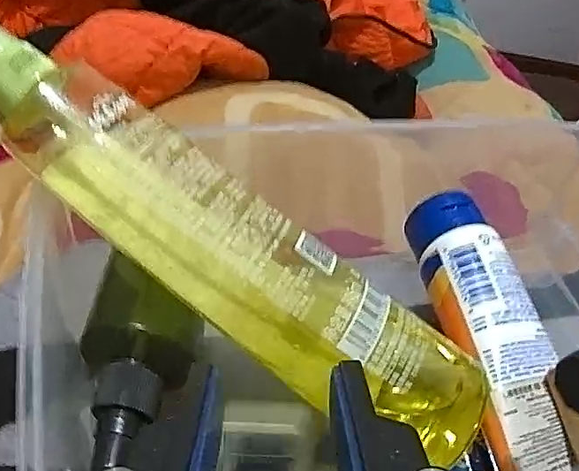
[request] Camera-to-point x=282, y=117 range?
Options: 43.0 cm | 30.3 cm
[reply] 43.0 cm
[request] Between point x=379, y=94 and point x=217, y=41, which is at greater depth?
Options: point x=217, y=41 | point x=379, y=94
[reply] point x=379, y=94
[request] Tell me the distance from the viewpoint to point x=371, y=407.
Options: 10.1 cm | 4.6 cm
[reply] 10.1 cm
